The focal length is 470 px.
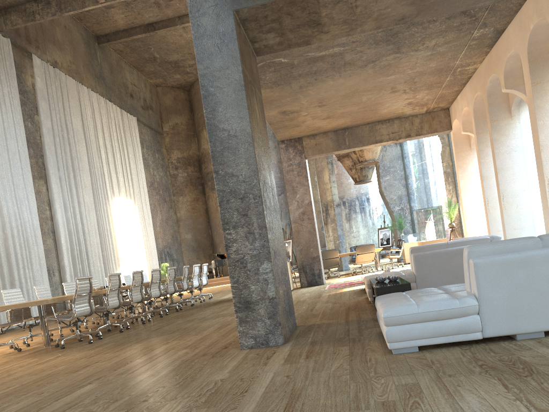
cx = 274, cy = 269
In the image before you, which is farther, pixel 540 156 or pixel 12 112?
pixel 12 112

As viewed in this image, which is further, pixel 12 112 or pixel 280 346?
pixel 12 112

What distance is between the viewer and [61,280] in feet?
50.7

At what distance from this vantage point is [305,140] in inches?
476

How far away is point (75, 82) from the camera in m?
17.8

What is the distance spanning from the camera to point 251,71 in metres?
5.07

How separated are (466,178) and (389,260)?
32.8 feet

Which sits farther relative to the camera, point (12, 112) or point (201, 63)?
point (12, 112)

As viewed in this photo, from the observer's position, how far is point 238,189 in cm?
461

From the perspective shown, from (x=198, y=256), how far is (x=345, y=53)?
2095cm

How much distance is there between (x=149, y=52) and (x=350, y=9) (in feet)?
67.4

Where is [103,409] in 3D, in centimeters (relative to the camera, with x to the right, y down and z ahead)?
(-117, 95, 322)

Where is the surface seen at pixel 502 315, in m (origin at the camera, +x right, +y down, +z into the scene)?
(1.63, 0.33, 3.37)

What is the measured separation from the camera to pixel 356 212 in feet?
82.7

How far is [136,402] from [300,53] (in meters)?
5.84

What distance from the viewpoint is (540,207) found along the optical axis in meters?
27.2

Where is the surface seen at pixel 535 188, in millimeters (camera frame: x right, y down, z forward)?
(14927, -4674, 26964)

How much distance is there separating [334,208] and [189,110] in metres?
14.2

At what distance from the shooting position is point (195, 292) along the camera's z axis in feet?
62.7

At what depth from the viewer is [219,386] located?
3356 mm

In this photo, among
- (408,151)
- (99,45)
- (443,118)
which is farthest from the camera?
(408,151)

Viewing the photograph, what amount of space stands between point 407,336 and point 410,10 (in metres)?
3.67

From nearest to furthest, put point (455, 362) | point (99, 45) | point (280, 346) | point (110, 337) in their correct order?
point (455, 362) → point (280, 346) → point (110, 337) → point (99, 45)
